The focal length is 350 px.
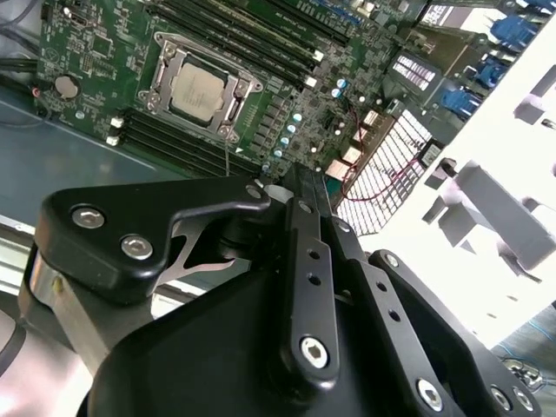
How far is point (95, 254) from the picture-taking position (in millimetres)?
67

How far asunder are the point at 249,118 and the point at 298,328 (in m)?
0.288

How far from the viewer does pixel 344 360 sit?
0.238 feet

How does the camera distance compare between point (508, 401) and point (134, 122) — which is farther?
point (134, 122)

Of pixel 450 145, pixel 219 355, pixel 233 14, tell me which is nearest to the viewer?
pixel 219 355

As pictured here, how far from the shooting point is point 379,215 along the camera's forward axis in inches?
9.34

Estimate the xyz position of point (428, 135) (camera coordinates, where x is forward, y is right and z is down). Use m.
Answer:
(0.232, 0.103, -0.048)

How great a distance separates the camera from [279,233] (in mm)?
110

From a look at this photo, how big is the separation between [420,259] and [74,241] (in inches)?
17.34

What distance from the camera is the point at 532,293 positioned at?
46.5 centimetres

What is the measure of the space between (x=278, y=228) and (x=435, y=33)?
0.676 feet

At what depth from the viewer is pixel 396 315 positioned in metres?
0.083

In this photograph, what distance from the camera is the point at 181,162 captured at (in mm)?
356

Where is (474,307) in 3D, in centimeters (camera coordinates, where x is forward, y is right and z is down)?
(48.3, 28.0, 14.2)

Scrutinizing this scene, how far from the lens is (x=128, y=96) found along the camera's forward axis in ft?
1.065

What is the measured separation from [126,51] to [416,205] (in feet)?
0.901

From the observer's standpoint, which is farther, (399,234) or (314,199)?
(399,234)
